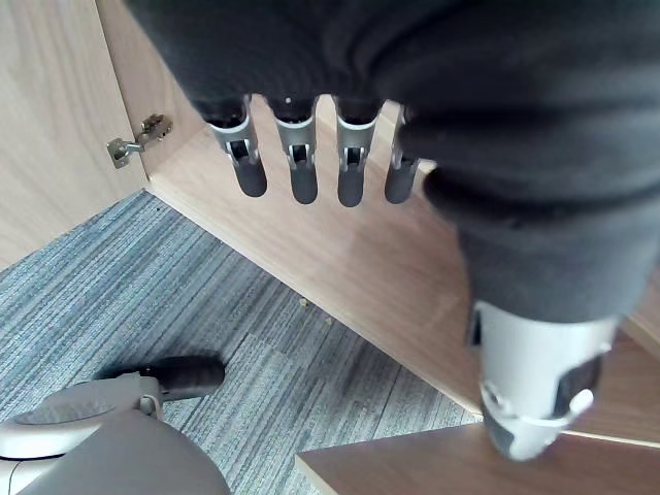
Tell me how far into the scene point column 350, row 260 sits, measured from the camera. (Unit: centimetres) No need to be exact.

~62 cm

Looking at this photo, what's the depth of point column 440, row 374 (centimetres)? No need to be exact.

~64 cm

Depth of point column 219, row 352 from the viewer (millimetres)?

~552 mm

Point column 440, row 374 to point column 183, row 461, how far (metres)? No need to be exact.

~0.51 m

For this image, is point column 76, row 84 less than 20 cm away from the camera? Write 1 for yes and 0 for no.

0

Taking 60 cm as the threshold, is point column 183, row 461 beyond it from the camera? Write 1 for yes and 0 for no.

0

